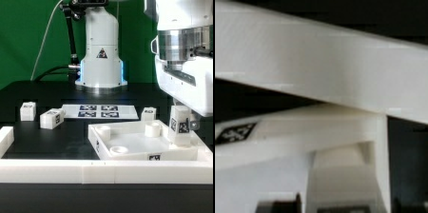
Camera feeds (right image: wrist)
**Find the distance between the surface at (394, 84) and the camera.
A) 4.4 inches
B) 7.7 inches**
A) 4.4 inches

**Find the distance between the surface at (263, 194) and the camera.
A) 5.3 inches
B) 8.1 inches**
A) 5.3 inches

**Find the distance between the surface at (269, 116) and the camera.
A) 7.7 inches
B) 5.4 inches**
B) 5.4 inches

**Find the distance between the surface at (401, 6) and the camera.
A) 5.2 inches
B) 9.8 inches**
A) 5.2 inches

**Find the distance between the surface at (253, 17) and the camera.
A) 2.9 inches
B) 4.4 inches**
B) 4.4 inches

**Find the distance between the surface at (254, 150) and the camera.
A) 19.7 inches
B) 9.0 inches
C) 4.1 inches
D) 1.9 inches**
C) 4.1 inches

